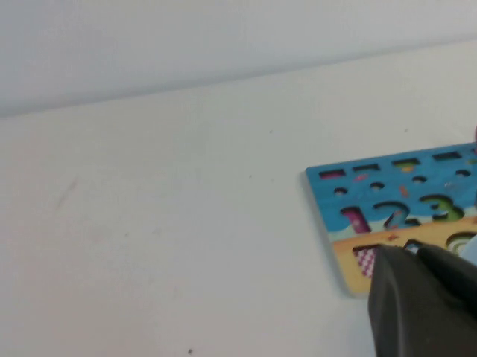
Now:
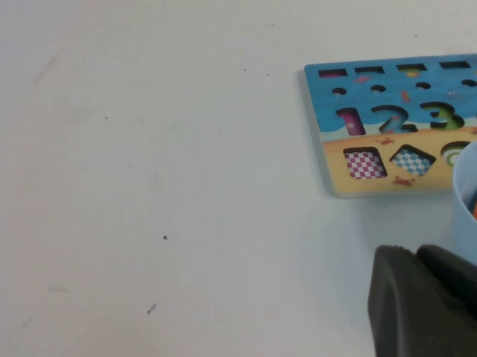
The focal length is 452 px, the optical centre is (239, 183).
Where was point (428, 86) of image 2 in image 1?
[424, 179]
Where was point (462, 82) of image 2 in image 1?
[456, 173]
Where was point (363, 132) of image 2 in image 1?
[369, 230]
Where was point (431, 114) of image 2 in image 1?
[432, 206]
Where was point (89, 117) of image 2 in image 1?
[108, 236]
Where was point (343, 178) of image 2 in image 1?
[355, 278]
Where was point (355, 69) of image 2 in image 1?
[353, 168]
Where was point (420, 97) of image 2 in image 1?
[418, 190]
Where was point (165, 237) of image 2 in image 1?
[189, 351]
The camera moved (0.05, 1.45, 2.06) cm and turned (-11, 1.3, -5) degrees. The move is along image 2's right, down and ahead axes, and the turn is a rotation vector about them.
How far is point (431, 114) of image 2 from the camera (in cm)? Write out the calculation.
In image 1: (432, 206)
Lens distortion: small
Corrected for the turn = (432, 206) rotated by (11, -1.3, 5) degrees = (422, 135)
Parallax in y = 135 - 114 = 21 px
Pixels from centre = 135 - 183 = -48 px
Depth = (focal length * move down - pixels from centre * move ahead) / parallax = (452 * 1.45 - (-48) * 2.06) / 21 = (655.4 - (-98.88)) / 21 = 754.28 / 21 = 35.9 cm
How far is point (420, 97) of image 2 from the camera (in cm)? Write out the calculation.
In image 1: (418, 190)
Lens distortion: small
Corrected for the turn = (418, 190) rotated by (11, -1.3, 5) degrees = (411, 118)
Parallax in y = 118 - 97 = 21 px
Pixels from centre = 118 - 183 = -65 px
Depth = (focal length * move down - pixels from centre * move ahead) / parallax = (452 * 1.45 - (-65) * 2.06) / 21 = (655.4 - (-133.9)) / 21 = 789.3 / 21 = 37.6 cm
